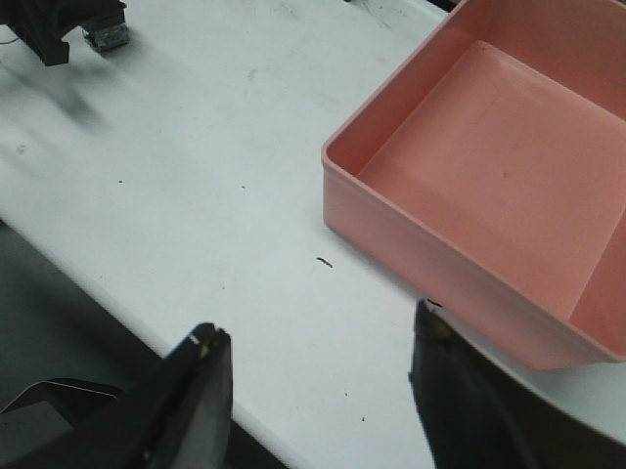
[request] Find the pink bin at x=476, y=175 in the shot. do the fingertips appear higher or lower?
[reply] Lower.
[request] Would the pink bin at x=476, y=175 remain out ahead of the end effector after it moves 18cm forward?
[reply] Yes.
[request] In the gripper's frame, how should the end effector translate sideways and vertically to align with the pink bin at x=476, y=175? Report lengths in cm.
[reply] 15.2cm to the right; 4.7cm down.
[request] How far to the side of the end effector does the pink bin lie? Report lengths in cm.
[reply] 15.2cm to the right.
